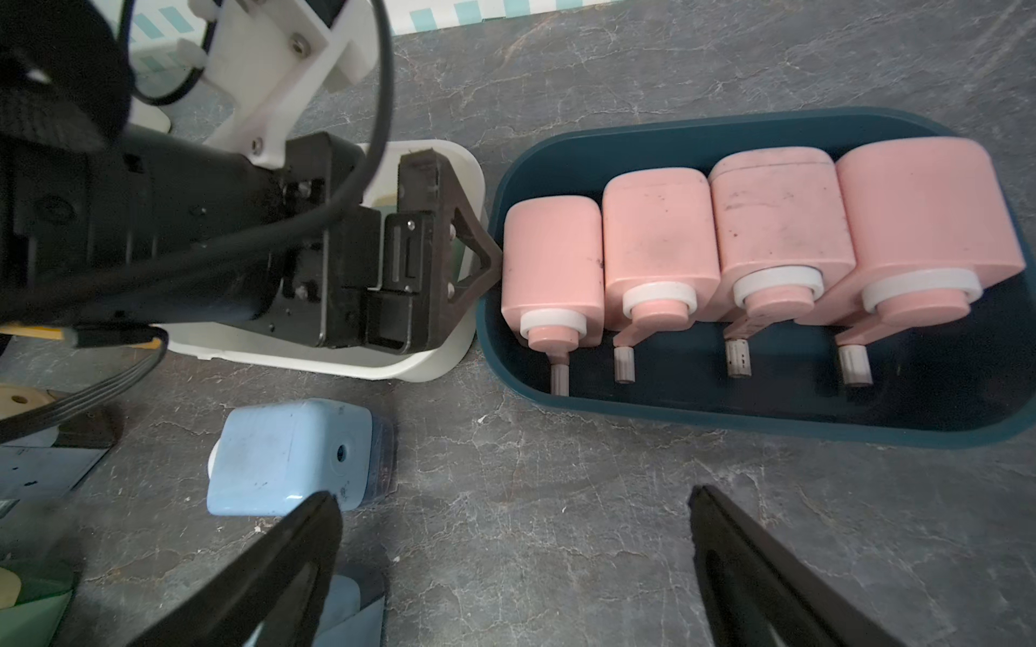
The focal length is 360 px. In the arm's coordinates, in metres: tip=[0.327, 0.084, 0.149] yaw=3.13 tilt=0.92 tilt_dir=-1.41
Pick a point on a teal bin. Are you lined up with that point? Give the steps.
Teal bin: pixel (804, 400)
Spot straight below the gripper: (562, 507)
Gap right in the picture ≈ 0.143 m
Gap up in the picture ≈ 0.054 m
Picture right, in the arm's axes = (cos(yaw), sin(yaw)) = (cos(3.13), sin(3.13)) = (-1.000, 0.012)
Picture up, in the arm's axes = (-sin(yaw), cos(yaw)) = (-0.012, -1.000)
Move = gap right * picture right + gap up * picture up = 0.143 * (-1.000, 0.012) + 0.054 * (-0.012, -1.000) = (-0.144, -0.052) m
Goal = tip + move = (0.327, 0.084) + (-0.144, -0.052) = (0.183, 0.032) m
Distance to move = sqrt((-0.144)^2 + (-0.052)^2) = 0.153 m
Lined up (within 0.02 m)? 0.153 >= 0.02, so no
